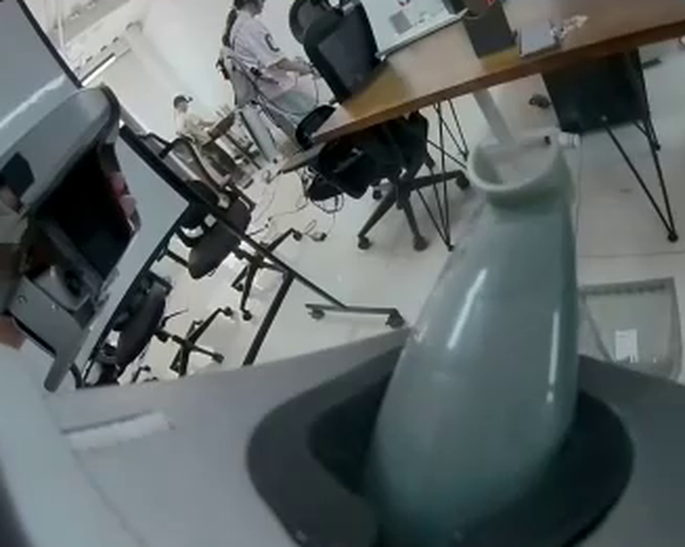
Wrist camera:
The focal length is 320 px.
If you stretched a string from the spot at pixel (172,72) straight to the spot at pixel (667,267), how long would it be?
The distance separating the spot at pixel (172,72) and the spot at pixel (667,267) is roughly 226.9 inches.
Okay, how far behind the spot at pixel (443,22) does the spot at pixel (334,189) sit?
The camera's distance to the spot at pixel (334,189) is greater than its distance to the spot at pixel (443,22) by 21.7 inches.
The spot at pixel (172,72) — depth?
The camera's distance to the spot at pixel (172,72) comes out to 162.5 inches.
